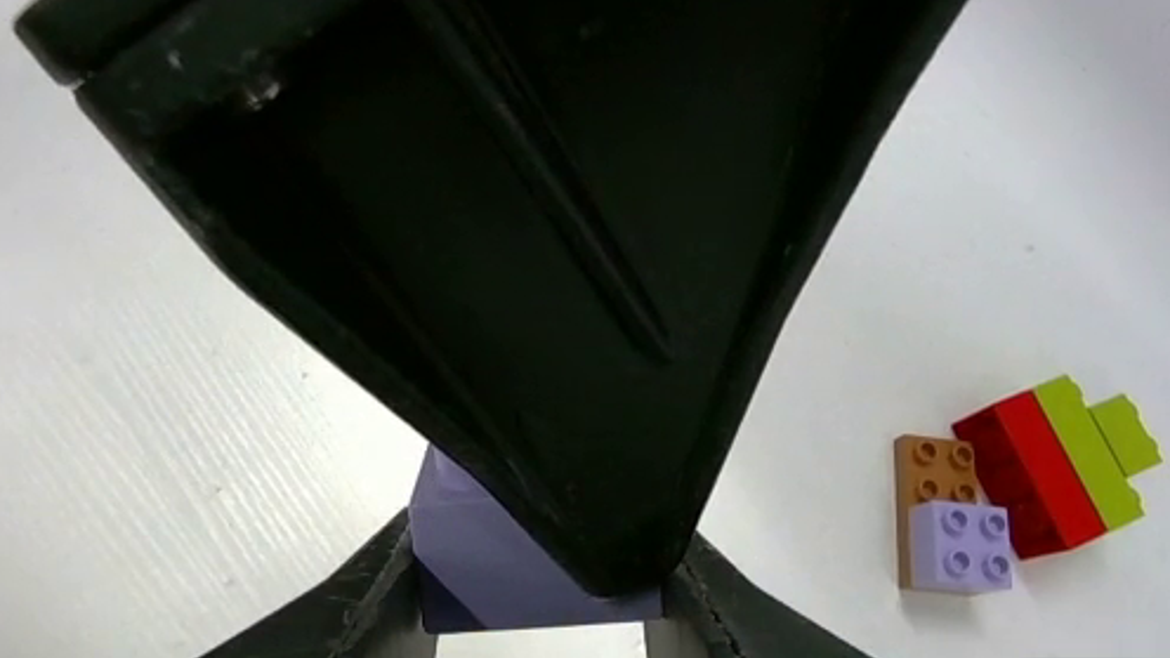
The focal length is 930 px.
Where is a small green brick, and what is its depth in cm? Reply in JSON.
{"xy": [1062, 404], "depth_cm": 37.3}
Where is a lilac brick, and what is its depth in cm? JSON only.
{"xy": [958, 543], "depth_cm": 35.1}
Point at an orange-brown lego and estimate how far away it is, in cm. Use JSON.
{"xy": [932, 468], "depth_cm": 37.9}
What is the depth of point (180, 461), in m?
0.347
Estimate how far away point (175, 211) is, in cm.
6.8
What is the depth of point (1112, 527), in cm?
36.0
